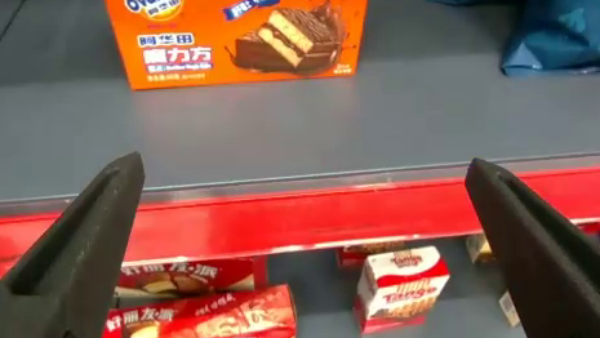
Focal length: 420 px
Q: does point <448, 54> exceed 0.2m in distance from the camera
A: yes
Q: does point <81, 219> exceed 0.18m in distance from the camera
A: no
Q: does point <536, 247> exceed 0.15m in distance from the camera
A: no
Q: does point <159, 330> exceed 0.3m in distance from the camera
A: yes
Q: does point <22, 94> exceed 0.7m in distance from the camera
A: no
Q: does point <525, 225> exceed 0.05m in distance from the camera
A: yes
